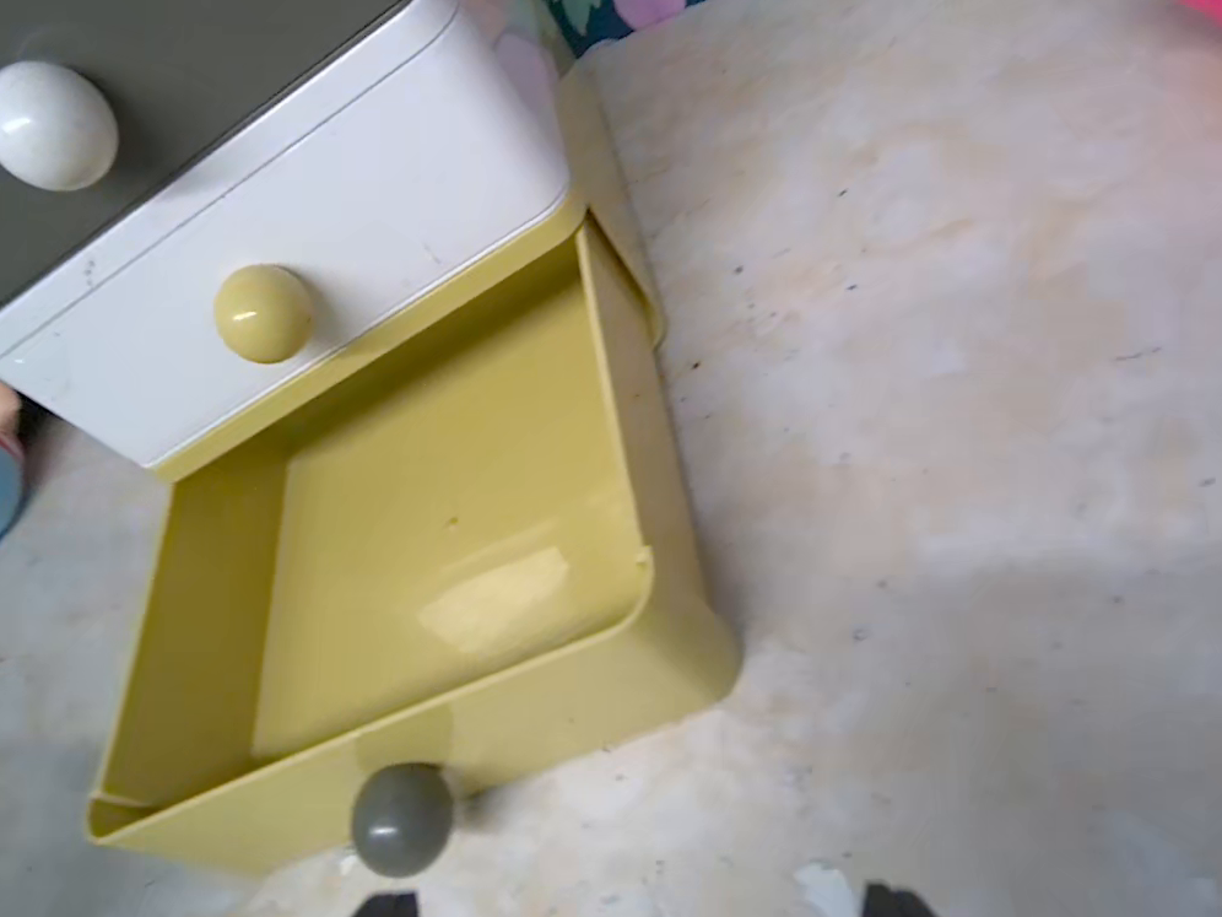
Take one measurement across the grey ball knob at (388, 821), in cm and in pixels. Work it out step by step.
True span ≈ 2.7 cm
Endpoints: (351, 821), (453, 821)
Apparent span = 453 - 351 = 102 px
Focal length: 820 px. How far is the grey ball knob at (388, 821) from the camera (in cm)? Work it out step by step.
Depth = focal length * true span / apparent span = 820 * 2.7 / 102 = 21.7 cm
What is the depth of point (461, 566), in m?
0.312
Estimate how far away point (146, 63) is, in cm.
21.2
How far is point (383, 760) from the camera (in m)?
0.231
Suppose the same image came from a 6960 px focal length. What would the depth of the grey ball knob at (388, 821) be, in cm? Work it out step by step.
Depth = focal length * true span / apparent span = 6960 * 2.7 / 102 = 184.2 cm
